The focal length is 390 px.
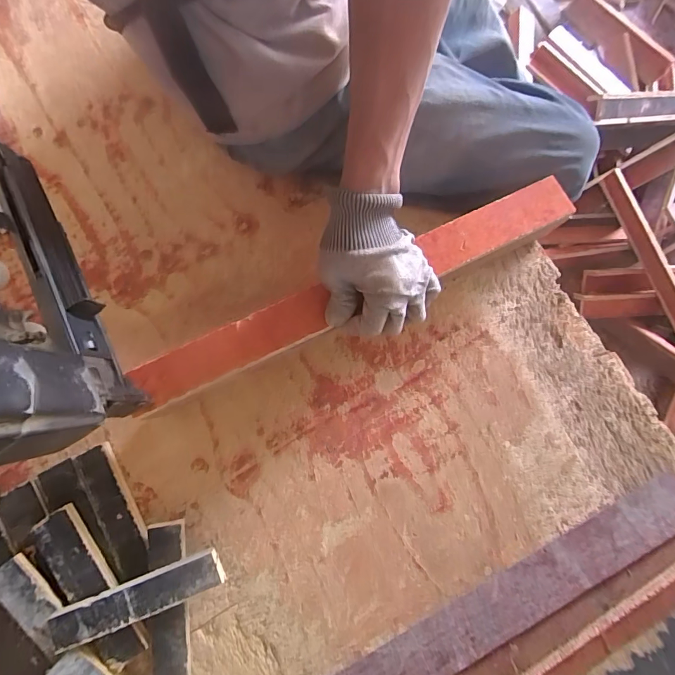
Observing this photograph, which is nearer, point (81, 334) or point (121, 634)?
point (81, 334)

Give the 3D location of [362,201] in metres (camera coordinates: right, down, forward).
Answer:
(0.023, -0.123, 0.353)

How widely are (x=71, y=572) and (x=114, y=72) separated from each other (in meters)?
0.596

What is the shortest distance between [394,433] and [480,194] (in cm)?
28.4

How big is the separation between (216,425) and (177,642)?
8.23 inches

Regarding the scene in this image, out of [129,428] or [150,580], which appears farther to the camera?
[129,428]

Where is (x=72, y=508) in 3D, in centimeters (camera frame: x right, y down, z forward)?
(-27.5, 17.8, 40.7)

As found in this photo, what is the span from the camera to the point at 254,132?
1.365 feet

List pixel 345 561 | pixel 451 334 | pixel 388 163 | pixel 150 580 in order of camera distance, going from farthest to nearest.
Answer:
1. pixel 451 334
2. pixel 345 561
3. pixel 150 580
4. pixel 388 163

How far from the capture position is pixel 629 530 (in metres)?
0.404

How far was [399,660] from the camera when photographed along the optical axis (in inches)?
15.10

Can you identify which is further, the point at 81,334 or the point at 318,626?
the point at 318,626

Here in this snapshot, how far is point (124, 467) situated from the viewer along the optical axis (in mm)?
429

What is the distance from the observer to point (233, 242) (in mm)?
483

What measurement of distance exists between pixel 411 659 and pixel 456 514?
141 millimetres

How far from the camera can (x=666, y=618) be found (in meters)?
0.400

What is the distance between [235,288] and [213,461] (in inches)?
7.94

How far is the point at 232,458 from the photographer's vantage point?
1.428 ft

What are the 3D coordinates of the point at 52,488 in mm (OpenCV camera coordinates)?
(-304, 161, 416)

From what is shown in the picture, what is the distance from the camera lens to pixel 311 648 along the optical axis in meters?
0.401

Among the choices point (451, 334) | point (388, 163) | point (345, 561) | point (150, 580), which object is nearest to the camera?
point (388, 163)

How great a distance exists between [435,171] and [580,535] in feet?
1.378

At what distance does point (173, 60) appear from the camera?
13.19 inches
